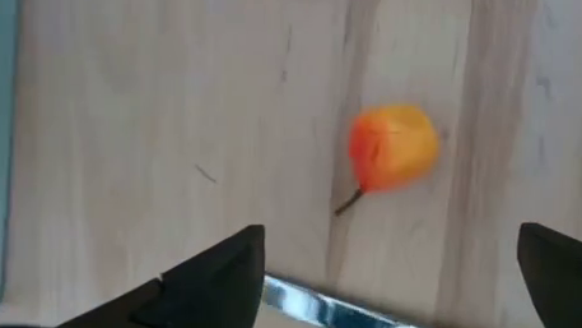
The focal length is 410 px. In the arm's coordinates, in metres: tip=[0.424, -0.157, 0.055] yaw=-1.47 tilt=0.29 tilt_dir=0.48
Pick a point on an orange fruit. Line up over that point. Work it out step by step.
Orange fruit: at (390, 147)
Where the gripper would land: (393, 205)
Gap right in the picture ≈ -0.001 m
Gap up in the picture ≈ 0.024 m
Picture right, in the arm's axes = (cos(yaw), sin(yaw)) = (cos(-1.47), sin(-1.47)) = (0.101, -0.995)
Picture up, in the arm's axes = (-sin(yaw), cos(yaw)) = (0.995, 0.101)
Move = gap right × picture right + gap up × picture up = -0.001 × (0.101, -0.995) + 0.024 × (0.995, 0.101) = (0.024, 0.003) m
Target = tip + move = (0.424, -0.157) + (0.024, 0.003) = (0.448, -0.154) m
Distance to move = √(0.024² + 0.003²) = 0.024 m
Lined up already (within 0.02 m)? 0.024 ≥ 0.02, so no
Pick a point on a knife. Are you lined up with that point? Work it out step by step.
Knife: at (349, 315)
Where the gripper would land: (393, 205)
Gap right in the picture ≈ -0.017 m
Gap up in the picture ≈ -0.043 m
Picture right, in the arm's axes = (cos(yaw), sin(yaw)) = (cos(-1.47), sin(-1.47)) = (0.101, -0.995)
Picture up, in the arm's axes = (-sin(yaw), cos(yaw)) = (0.995, 0.101)
Move = gap right × picture right + gap up × picture up = -0.017 × (0.101, -0.995) + (-0.043) × (0.995, 0.101) = (-0.045, 0.013) m
Target = tip + move = (0.424, -0.157) + (-0.045, 0.013) = (0.379, -0.144) m
Distance to move = √((-0.045)² + 0.013²) = 0.047 m
Lined up (within 0.02 m)? 0.047 ≥ 0.02, so no
